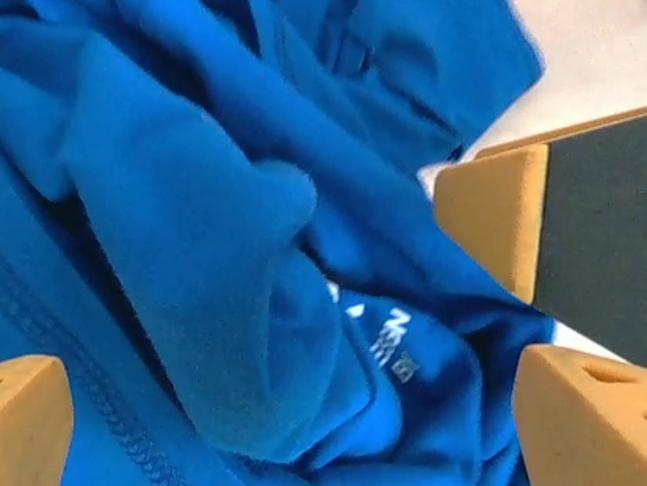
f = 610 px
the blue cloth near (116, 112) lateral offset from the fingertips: 4 cm left
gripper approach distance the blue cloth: 5 cm
